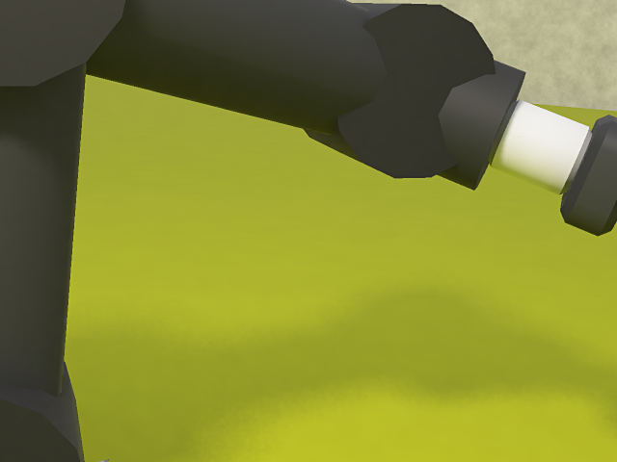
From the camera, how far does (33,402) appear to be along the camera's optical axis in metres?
0.388

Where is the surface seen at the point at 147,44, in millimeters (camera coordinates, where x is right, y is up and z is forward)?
(-67, 77, 409)

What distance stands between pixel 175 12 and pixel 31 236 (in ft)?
0.358

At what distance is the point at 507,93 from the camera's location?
51.7cm

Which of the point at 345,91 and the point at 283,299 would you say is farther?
the point at 283,299

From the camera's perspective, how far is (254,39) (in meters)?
0.442

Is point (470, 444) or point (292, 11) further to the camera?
point (470, 444)

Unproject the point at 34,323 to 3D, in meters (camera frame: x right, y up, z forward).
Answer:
(-0.109, -0.037, 0.395)

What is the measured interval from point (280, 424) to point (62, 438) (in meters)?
0.343

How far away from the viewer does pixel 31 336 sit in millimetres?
395

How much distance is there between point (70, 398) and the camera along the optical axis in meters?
0.444

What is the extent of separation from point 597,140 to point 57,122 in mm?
267

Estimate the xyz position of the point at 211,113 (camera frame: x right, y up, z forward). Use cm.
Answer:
(-27.6, 33.6, 282.2)

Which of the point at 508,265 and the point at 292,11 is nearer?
the point at 292,11

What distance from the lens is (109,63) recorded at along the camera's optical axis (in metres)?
0.410

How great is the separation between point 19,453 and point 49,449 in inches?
0.44

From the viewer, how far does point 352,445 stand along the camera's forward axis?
0.687m

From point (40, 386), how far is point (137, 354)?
0.446 metres

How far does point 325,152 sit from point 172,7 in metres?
1.712

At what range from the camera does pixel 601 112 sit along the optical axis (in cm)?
332.5

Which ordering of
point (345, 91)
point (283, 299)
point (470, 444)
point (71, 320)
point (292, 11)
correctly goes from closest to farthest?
1. point (292, 11)
2. point (345, 91)
3. point (470, 444)
4. point (71, 320)
5. point (283, 299)

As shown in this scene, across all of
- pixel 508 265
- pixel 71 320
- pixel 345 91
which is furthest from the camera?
pixel 508 265

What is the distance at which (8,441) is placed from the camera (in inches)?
14.99
